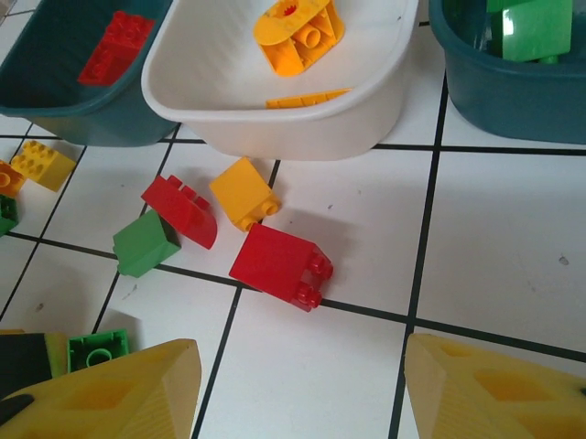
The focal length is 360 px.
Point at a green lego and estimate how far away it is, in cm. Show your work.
Position in the image: (147, 241)
Edge pixels: (129, 225), (156, 264)
Apparent size = √((156 - 129)² + (264 - 225)²) = 47 px
True size ≈ 3.4 cm
Distance from the camera = focal length × true size / apparent size = 360 × 3.4 / 47 = 26.0 cm
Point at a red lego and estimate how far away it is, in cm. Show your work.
Position in the image: (277, 262)
Edge pixels: (243, 247), (322, 283)
Apparent size = √((322 - 243)² + (283 - 247)²) = 87 px
True size ≈ 4.7 cm
Distance from the camera = focal length × true size / apparent size = 360 × 4.7 / 87 = 19.4 cm
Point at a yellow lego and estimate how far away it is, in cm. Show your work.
Position in the image: (247, 198)
Edge pixels: (224, 210), (264, 181)
Apparent size = √((264 - 224)² + (210 - 181)²) = 49 px
True size ≈ 3.1 cm
Distance from the camera = focal length × true size / apparent size = 360 × 3.1 / 49 = 22.8 cm
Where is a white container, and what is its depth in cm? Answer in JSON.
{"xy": [208, 77], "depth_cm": 27.1}
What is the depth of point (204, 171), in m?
0.265
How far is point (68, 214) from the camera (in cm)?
30.0
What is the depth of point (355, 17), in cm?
26.9
